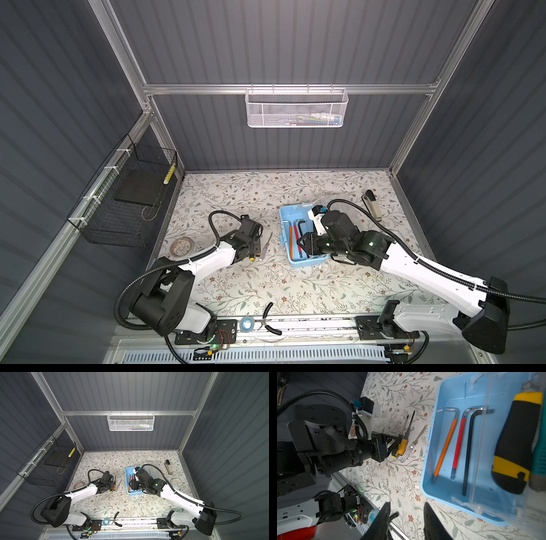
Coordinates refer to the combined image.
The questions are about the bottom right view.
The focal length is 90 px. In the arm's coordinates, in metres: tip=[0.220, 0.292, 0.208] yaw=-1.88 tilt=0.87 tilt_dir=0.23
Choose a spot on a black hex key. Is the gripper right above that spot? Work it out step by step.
Black hex key: pixel (467, 453)
Going straight down, the gripper lands at: (442, 489)
Error right in the image ≈ 0.069 m
Error up in the image ≈ 0.084 m
Image right, in the arm's axes = (cos(yaw), sin(yaw)) = (cos(-1.88), sin(-1.88)) = (-0.304, -0.953)
Image up, in the arm's axes = (-sin(yaw), cos(yaw)) = (0.953, -0.304)
Move = error right × image right + error up × image up = 0.069 × (-0.304, -0.953) + 0.084 × (0.953, -0.304) = (0.059, -0.091) m
Goal = tip + move = (0.220, 0.292) + (0.059, -0.091) = (0.279, 0.201) m
Distance to move = √(0.059² + (-0.091)²) = 0.108 m
Lined up (within 0.02 m)? 0.108 ≥ 0.02, so no
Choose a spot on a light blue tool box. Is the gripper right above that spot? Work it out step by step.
Light blue tool box: pixel (427, 465)
Going straight down, the gripper lands at: (442, 489)
Error right in the image ≈ -0.020 m
Error up in the image ≈ 0.056 m
Image right, in the arm's axes = (cos(yaw), sin(yaw)) = (cos(-1.88), sin(-1.88)) = (-0.304, -0.953)
Image up, in the arm's axes = (-sin(yaw), cos(yaw)) = (0.953, -0.304)
Move = error right × image right + error up × image up = -0.020 × (-0.304, -0.953) + 0.056 × (0.953, -0.304) = (0.059, 0.002) m
Goal = tip + move = (0.220, 0.292) + (0.059, 0.002) = (0.279, 0.294) m
Distance to move = √(0.059² + 0.002²) = 0.059 m
Lined up (within 0.02 m)? 0.059 ≥ 0.02, so no
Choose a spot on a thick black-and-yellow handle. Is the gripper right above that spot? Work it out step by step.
Thick black-and-yellow handle: pixel (515, 445)
Going straight down, the gripper lands at: (442, 489)
Error right in the image ≈ 0.123 m
Error up in the image ≈ 0.070 m
Image right, in the arm's axes = (cos(yaw), sin(yaw)) = (cos(-1.88), sin(-1.88)) = (-0.304, -0.953)
Image up, in the arm's axes = (-sin(yaw), cos(yaw)) = (0.953, -0.304)
Move = error right × image right + error up × image up = 0.123 × (-0.304, -0.953) + 0.070 × (0.953, -0.304) = (0.029, -0.138) m
Goal = tip + move = (0.220, 0.292) + (0.029, -0.138) = (0.249, 0.154) m
Distance to move = √(0.029² + (-0.138)²) = 0.141 m
Lined up (within 0.02 m)? 0.141 ≥ 0.02, so no
